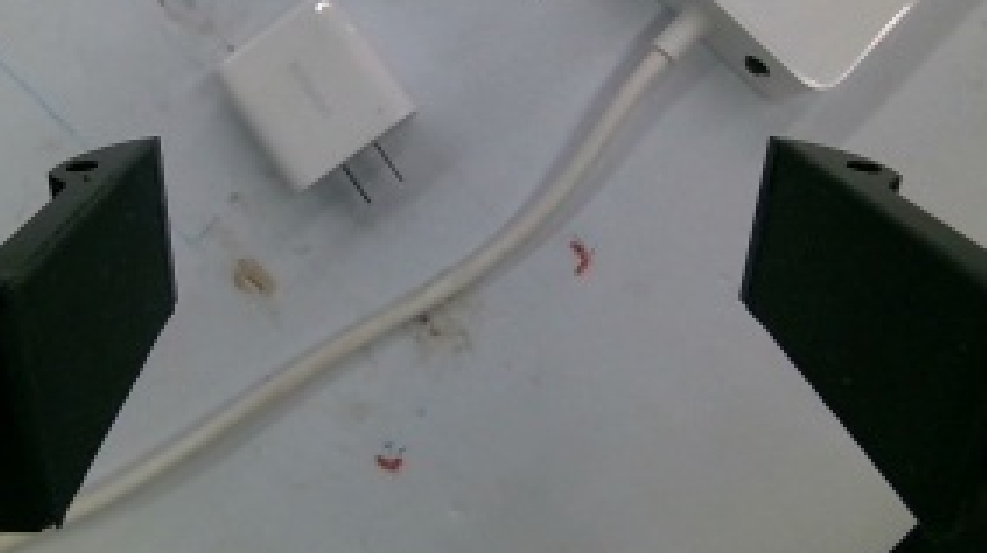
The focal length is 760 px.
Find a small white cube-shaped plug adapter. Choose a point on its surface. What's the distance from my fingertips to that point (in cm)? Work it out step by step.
Where the fingertips would meet: pixel (461, 218), depth: about 11.2 cm
Small white cube-shaped plug adapter: pixel (320, 89), depth: about 24.4 cm
Forward = object depth - fingertip depth = 24.4 - 11.2 = 13.2 cm
Right of the fingertips: about -3.3 cm
Down from the fingertips: about -3.4 cm
Distance = sqrt(forward^2 + right^2 + down^2) = sqrt(13.2^2 + (-3.3)^2 + (-3.4)^2) = 14.0 cm
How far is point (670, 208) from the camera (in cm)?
25.7
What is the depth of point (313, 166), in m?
0.247
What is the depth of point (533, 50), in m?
0.259
